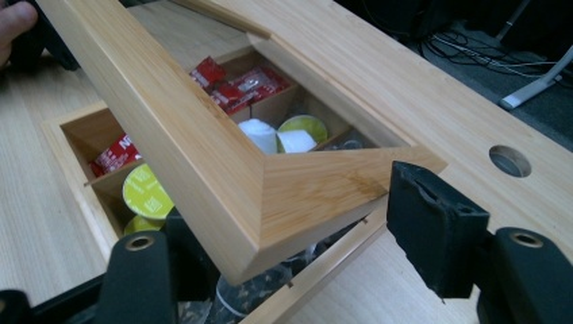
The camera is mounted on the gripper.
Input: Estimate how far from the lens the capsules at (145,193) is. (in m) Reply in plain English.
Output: The capsules at (145,193) sits 0.204 meters from the camera.
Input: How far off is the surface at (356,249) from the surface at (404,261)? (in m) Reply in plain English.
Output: The 3D distance between the surface at (404,261) and the surface at (356,249) comes to 0.100 meters.
